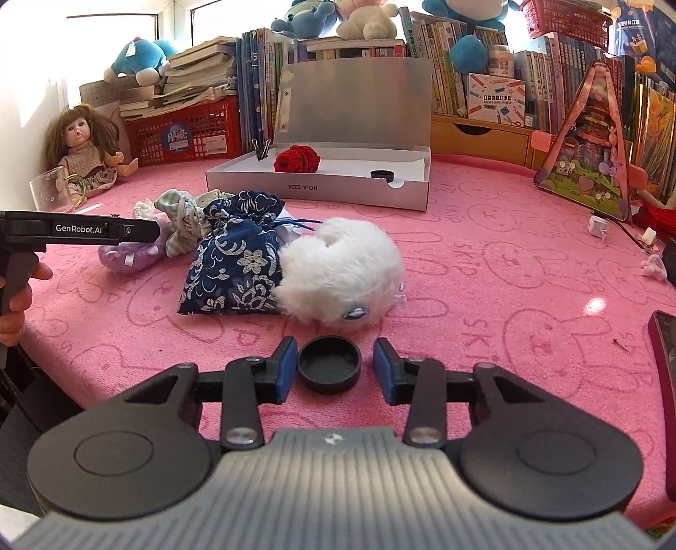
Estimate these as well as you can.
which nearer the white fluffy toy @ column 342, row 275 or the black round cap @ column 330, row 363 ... The black round cap.
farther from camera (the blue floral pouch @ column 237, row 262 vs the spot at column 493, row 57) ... The spot at column 493, row 57.
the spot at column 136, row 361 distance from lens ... 6 in.
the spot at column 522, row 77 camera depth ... 18 in.
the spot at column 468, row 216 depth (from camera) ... 13 in.
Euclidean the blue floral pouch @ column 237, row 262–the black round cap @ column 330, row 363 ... 4 in.
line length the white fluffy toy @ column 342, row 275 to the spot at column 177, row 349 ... 4 in.
